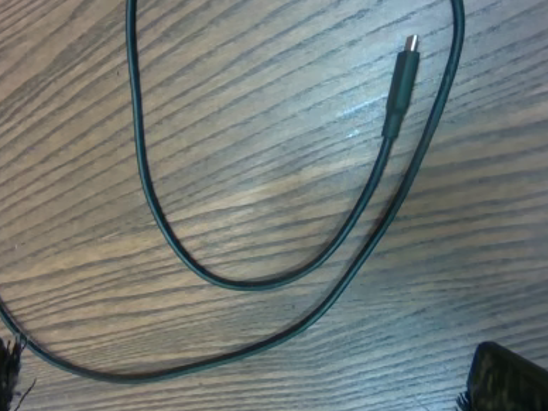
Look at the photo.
Can you tell how far the point at 72,119 is from the camera, in millimetres?
Answer:
The depth is 240mm.
Could you work out the distance between the point at 239,188 and the point at 72,119, in millimetres?
Answer:
That's roughly 102mm.
between the point at 386,379 and the point at 146,341 which is further from camera
Answer:
The more distant is the point at 146,341.
Can you see whether the point at 523,324 or the point at 37,410 is farther from the camera?
Answer:
The farther one is the point at 37,410.
